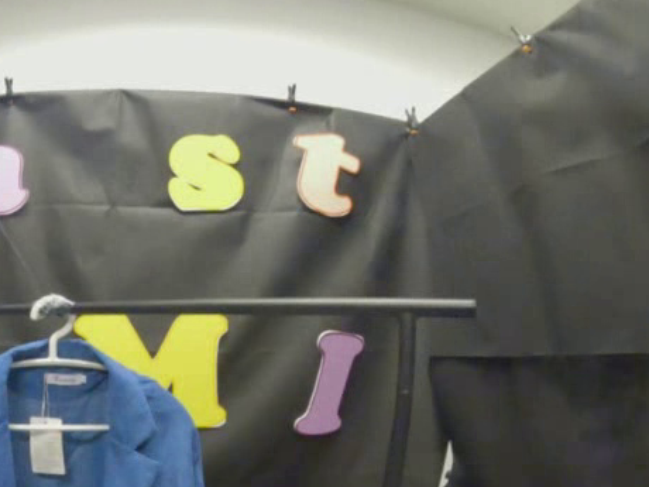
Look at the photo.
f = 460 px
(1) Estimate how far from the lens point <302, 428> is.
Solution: 42.3 inches
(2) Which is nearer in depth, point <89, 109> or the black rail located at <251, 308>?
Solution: the black rail located at <251, 308>
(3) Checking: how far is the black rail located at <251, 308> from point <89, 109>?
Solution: 38.9 inches
